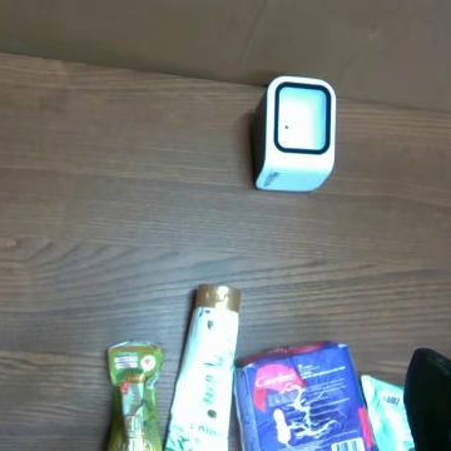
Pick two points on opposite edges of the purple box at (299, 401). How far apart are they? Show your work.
True span ≈ 12.9 cm
Endpoints: (237, 409), (361, 394)
Apparent span = √((361 - 237)² + (409 - 394)²) = 125 px
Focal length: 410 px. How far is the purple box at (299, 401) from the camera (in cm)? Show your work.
Distance from the camera = focal length × true span / apparent span = 410 × 12.9 / 125 = 42.3 cm
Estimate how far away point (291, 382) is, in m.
0.407
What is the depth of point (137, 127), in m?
0.535
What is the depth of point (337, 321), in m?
0.497
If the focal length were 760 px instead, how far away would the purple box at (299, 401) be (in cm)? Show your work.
Distance from the camera = focal length × true span / apparent span = 760 × 12.9 / 125 = 78.4 cm
